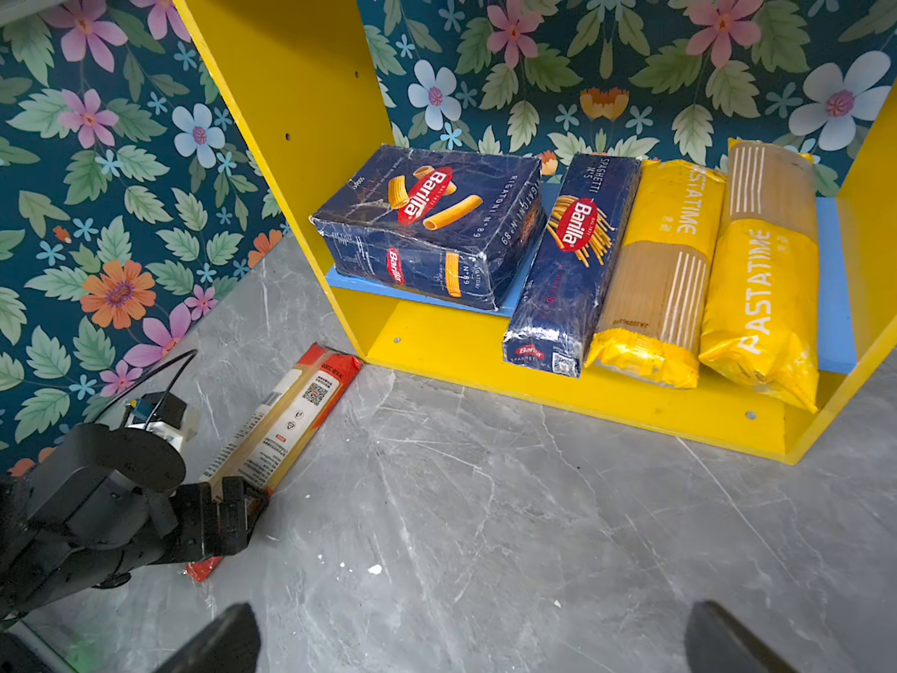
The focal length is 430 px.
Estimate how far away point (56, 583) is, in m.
0.290
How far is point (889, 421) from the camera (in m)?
0.434
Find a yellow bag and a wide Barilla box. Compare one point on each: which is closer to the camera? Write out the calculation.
Yellow bag: at (758, 338), depth ~ 28.9 cm
Wide Barilla box: at (430, 224), depth ~ 40.0 cm
Depths: 28.9 < 40.0
Answer: yellow bag
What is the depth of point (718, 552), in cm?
39.0
